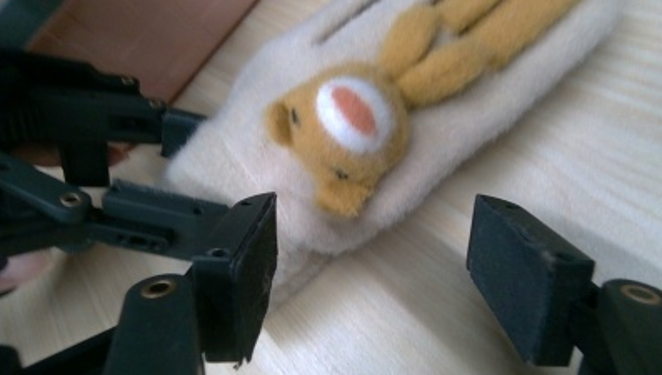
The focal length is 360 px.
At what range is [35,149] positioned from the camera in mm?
157

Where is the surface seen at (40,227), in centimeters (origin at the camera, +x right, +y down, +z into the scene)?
(-8.7, 1.2, 10.9)

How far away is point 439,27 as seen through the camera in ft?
0.42

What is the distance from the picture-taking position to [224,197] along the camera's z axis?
137 millimetres

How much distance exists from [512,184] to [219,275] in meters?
0.10

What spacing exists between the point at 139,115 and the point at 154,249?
6.6 centimetres

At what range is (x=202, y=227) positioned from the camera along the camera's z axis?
12.2 centimetres

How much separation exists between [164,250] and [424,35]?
0.12m

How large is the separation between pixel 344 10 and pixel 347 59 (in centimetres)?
2.5

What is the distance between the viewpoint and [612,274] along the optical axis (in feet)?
0.34

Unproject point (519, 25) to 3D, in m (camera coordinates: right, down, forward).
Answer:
(0.063, -0.054, 0.120)

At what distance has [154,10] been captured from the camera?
0.643 feet

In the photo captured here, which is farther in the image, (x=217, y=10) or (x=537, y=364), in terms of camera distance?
(x=217, y=10)

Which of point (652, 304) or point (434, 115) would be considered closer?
point (652, 304)

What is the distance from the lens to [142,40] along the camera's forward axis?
0.20 m

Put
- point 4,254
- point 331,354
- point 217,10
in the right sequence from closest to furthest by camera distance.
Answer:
point 4,254
point 331,354
point 217,10

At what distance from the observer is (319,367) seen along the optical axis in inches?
5.14

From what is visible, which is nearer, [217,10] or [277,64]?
[277,64]

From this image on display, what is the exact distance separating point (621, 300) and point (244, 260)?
6.5 cm

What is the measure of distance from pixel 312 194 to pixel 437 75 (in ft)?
0.18

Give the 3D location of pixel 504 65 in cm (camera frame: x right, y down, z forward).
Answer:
(6.0, -4.2, 12.4)

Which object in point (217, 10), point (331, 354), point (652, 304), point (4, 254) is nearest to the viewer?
point (652, 304)

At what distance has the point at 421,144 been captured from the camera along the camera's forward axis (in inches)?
4.93
